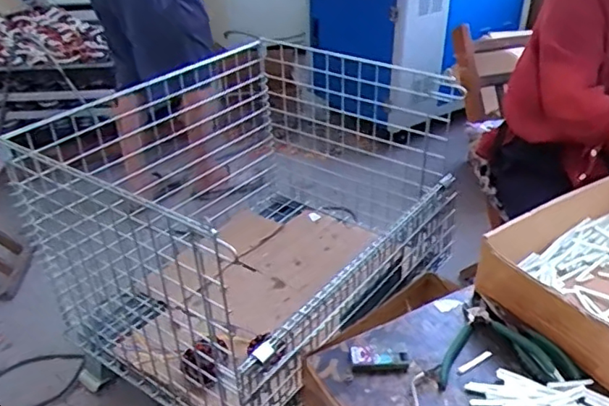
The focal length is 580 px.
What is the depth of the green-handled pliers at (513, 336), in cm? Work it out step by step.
Edge pixels: (436, 368), (572, 368)
Actual size parallel to the image plane ~ 16.6 cm
Apparent size = 572 - 436 = 136 px
Distance from the camera = focal length * actual size / apparent size = 580 * 16.6 / 136 = 70.8 cm
